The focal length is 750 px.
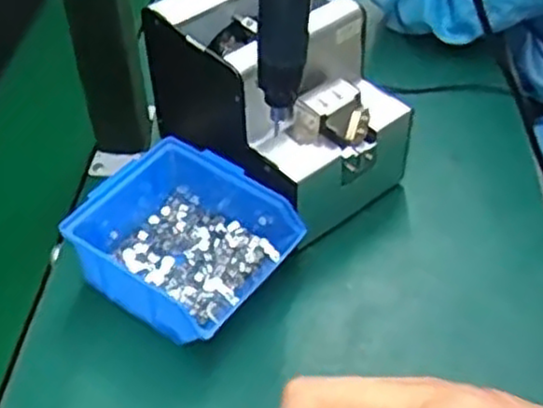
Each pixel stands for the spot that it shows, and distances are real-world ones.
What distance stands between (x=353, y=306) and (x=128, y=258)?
0.18 m

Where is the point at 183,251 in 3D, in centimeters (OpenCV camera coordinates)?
(-7.0, 3.7, 59.2)

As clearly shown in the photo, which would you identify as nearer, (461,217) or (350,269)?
(350,269)

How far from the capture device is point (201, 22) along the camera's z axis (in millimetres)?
630

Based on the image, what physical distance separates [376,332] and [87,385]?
0.21 metres

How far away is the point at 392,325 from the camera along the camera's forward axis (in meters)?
0.56

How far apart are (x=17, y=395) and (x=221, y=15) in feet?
1.10

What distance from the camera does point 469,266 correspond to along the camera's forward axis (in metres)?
0.60

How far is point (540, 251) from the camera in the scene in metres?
0.63

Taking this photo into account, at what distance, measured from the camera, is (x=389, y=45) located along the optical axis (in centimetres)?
87.7

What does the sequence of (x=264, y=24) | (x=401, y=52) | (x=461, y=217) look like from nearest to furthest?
1. (x=264, y=24)
2. (x=461, y=217)
3. (x=401, y=52)

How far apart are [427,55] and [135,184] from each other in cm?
40.6

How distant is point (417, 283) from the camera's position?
587mm

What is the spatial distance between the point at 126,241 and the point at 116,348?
91 mm

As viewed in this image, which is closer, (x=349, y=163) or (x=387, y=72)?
(x=349, y=163)

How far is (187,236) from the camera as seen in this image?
603mm

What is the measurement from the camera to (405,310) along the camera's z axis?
22.22 inches

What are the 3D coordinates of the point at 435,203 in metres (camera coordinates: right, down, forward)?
(0.144, -0.001, 0.666)

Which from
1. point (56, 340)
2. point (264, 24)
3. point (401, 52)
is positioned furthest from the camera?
point (401, 52)

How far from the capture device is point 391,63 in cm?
89.2

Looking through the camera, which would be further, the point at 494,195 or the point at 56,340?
the point at 494,195

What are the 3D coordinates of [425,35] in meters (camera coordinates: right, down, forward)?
(0.170, -0.186, 0.824)

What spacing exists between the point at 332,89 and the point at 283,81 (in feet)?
0.32
